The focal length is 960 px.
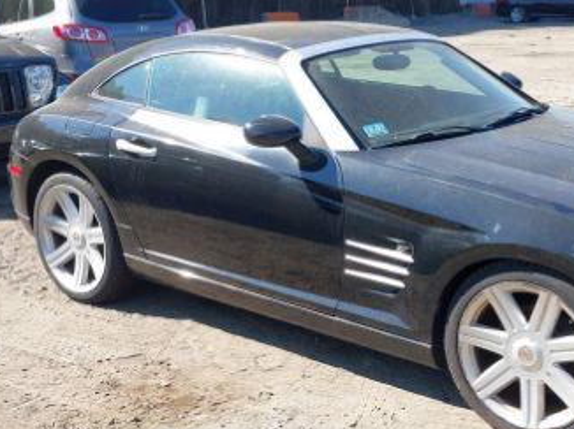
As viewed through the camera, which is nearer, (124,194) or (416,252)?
(416,252)

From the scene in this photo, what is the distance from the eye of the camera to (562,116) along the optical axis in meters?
4.92

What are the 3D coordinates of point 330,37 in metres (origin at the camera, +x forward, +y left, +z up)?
(4.95, -0.22, 0.91)

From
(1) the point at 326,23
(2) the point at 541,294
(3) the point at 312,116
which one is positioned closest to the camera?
(2) the point at 541,294

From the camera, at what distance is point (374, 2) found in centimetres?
3580

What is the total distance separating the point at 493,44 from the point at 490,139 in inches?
821

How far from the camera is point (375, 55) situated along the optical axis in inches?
193

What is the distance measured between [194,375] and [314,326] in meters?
0.61

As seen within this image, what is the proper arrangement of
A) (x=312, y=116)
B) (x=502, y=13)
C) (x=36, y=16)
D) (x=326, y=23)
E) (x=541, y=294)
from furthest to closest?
(x=502, y=13) → (x=36, y=16) → (x=326, y=23) → (x=312, y=116) → (x=541, y=294)

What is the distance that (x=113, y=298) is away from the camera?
213 inches

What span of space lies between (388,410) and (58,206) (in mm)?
2504

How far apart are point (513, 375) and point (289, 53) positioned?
1.93 metres

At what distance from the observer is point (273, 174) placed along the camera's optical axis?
4.36 m

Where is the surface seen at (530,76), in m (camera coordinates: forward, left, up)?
(15.93, -4.10, 2.33)

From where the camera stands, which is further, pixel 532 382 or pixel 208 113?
pixel 208 113

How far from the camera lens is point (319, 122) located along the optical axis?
172 inches

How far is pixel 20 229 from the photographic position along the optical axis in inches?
279

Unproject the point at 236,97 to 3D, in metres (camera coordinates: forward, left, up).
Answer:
(4.75, 0.24, 0.57)

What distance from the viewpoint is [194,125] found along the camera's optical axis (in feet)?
15.8

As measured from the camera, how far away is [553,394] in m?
3.66

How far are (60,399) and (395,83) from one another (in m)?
2.17

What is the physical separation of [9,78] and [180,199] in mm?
3684
